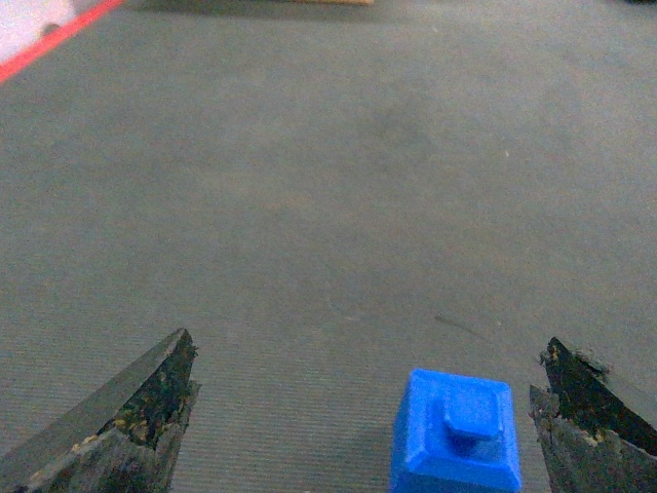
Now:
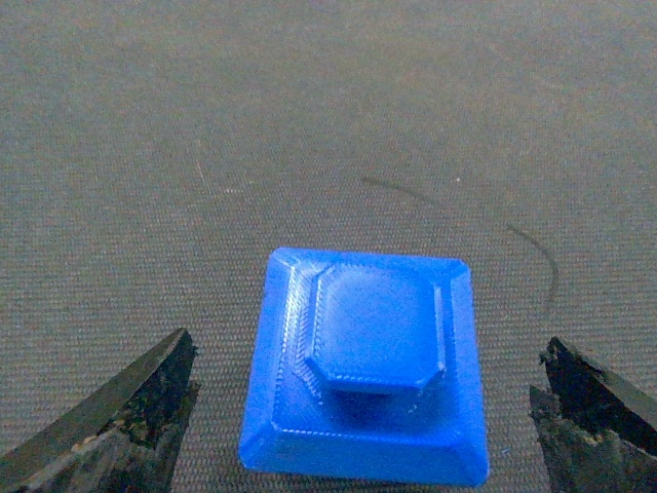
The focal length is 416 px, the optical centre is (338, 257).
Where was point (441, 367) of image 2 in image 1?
[501, 429]
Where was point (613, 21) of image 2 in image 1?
[610, 212]
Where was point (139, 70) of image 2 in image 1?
[284, 228]
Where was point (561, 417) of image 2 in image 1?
on the gripper
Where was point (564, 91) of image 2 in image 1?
[573, 264]
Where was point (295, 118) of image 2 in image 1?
[388, 271]
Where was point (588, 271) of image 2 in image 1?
hidden
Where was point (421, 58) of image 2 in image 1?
[472, 232]
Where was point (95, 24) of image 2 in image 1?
[253, 193]
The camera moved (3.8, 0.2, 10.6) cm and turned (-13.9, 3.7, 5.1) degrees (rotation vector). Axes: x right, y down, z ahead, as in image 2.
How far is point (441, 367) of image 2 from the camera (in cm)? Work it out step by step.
Match in image 1: (501, 429)
Lens distortion: small
Corrected for the turn = (501, 429) rotated by (13.9, -3.7, -5.1) degrees = (471, 305)
Parallax in y = 305 - 367 = -62 px
Pixels from centre = 305 - 257 = 48 px
Depth = (focal length * move down - pixels from centre * move ahead) / parallax = (416 * 0.2 - 48 * 10.6) / (-62) = (83.2 - 508.8) / (-62) = -425.6 / (-62) = 6.9 cm
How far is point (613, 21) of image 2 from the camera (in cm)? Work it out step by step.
Match in image 1: (610, 212)
Lens distortion: small
Corrected for the turn = (610, 212) rotated by (13.9, -3.7, -5.1) degrees = (579, 85)
Parallax in y = 85 - 21 = 64 px
Pixels from centre = 85 - 257 = -172 px
Depth = (focal length * move down - pixels from centre * move ahead) / parallax = (416 * 0.2 - (-172) * 10.6) / 64 = (83.2 - (-1823.2)) / 64 = 1906.4 / 64 = 29.8 cm
